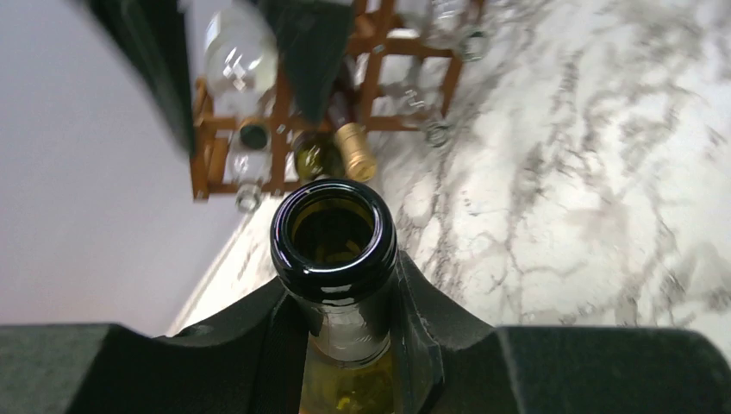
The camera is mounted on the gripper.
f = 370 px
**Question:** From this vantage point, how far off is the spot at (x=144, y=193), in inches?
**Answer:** 24.7 inches

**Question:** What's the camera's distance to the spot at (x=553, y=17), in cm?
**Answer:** 51.2 centimeters

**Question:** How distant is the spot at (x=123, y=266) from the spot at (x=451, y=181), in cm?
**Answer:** 55.4 centimeters

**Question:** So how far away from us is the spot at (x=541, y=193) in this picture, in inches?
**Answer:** 15.1 inches

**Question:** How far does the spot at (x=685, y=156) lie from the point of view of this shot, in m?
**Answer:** 0.320 meters

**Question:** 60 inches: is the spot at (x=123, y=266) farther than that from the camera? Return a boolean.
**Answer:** False

